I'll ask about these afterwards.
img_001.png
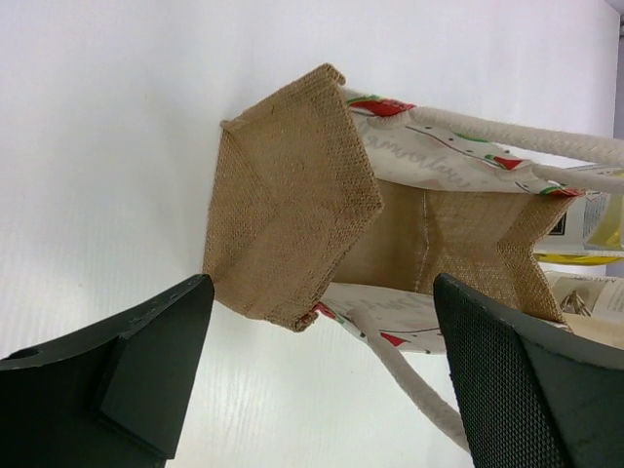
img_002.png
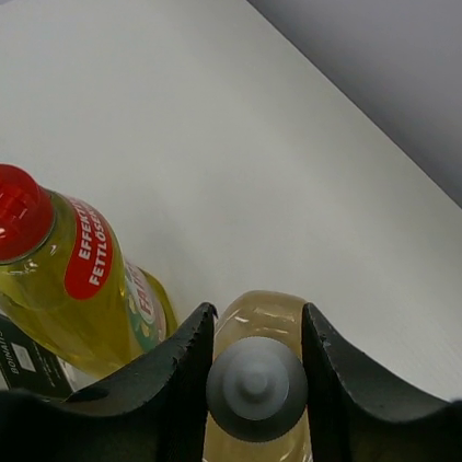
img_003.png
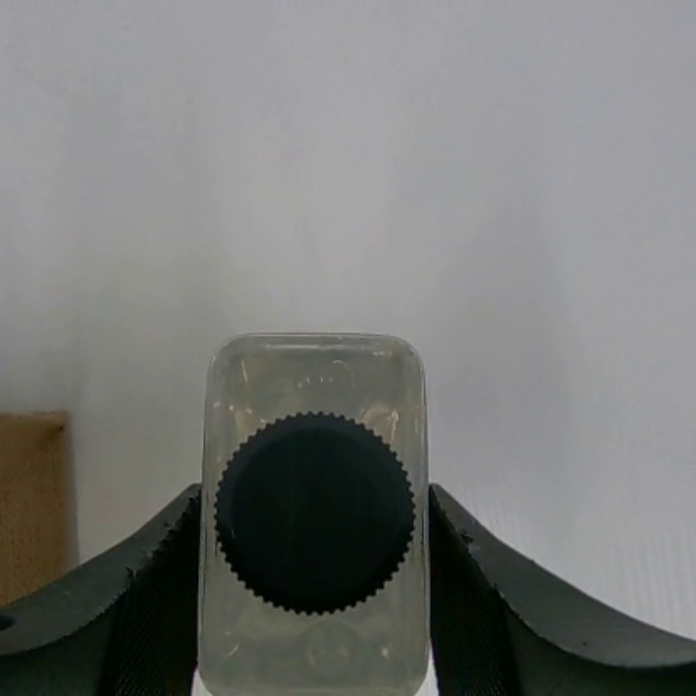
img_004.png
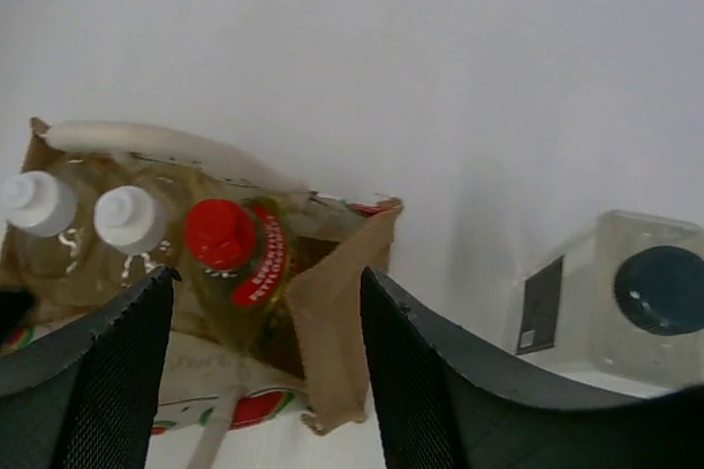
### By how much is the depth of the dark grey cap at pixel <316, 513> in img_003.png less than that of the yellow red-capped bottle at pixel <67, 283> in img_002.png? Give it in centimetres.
4.0

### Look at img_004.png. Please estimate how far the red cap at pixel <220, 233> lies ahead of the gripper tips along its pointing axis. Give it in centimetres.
4.9

